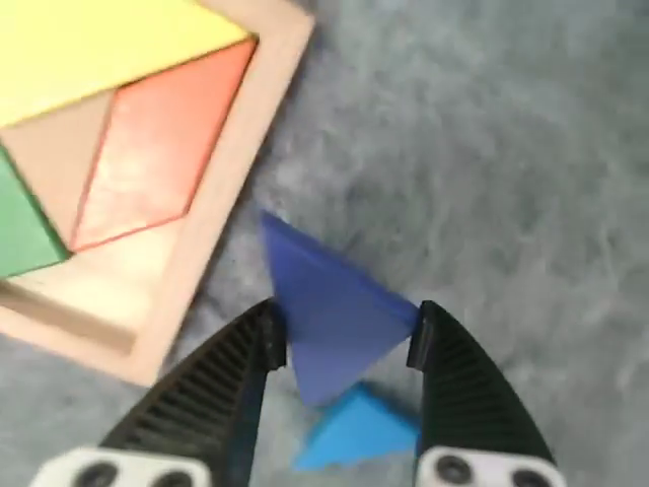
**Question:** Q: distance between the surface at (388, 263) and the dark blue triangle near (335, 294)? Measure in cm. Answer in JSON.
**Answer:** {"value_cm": 3.5}

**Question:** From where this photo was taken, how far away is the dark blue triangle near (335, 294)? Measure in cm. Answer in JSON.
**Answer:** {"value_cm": 10.9}

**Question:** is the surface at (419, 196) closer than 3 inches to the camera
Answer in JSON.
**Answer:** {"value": false}

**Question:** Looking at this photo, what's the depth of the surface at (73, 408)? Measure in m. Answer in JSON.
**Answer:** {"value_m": 0.163}

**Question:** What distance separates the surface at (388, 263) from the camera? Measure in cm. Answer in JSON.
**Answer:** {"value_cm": 13.9}

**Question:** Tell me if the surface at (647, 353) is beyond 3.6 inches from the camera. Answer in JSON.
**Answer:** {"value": true}

